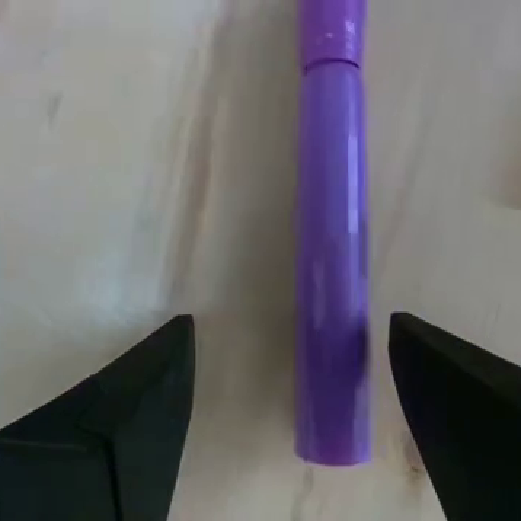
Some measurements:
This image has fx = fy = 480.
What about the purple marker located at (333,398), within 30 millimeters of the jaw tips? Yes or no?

Yes

